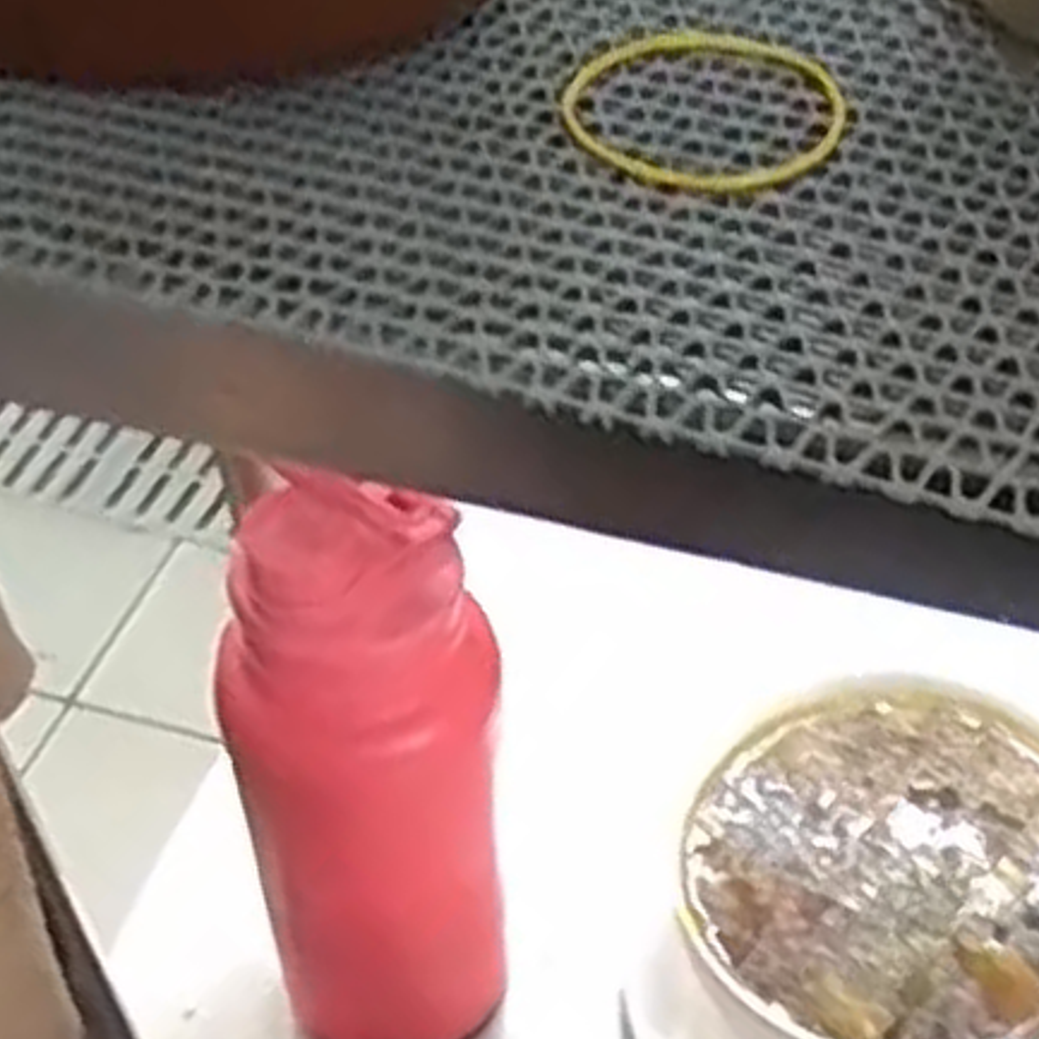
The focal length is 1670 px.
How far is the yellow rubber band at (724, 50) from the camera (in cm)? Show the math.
Opposite edges: (560, 93), (847, 130)
True size ≈ 5.1 cm
Apparent size = √((847 − 560)² + (130 − 93)²) = 289 px
Distance = focal length × true size / apparent size = 1670 × 5.1 / 289 = 29.5 cm
